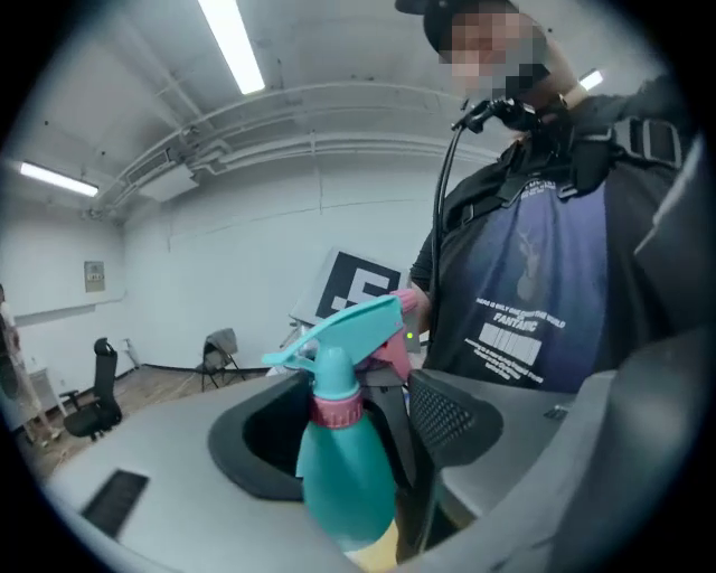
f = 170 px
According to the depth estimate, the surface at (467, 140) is 2.0m from the camera.
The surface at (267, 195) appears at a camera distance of 2.2m.
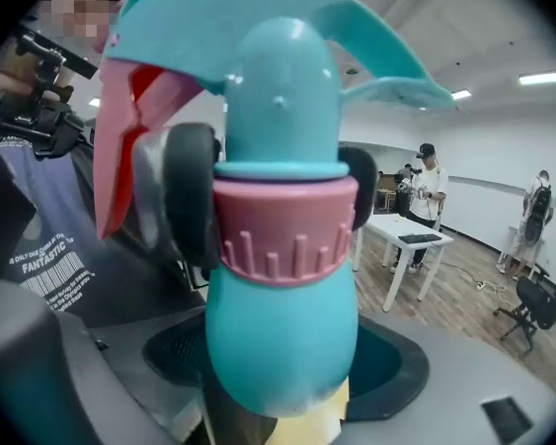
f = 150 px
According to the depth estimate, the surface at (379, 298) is 1.5m from the camera.
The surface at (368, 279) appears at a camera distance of 1.8m.
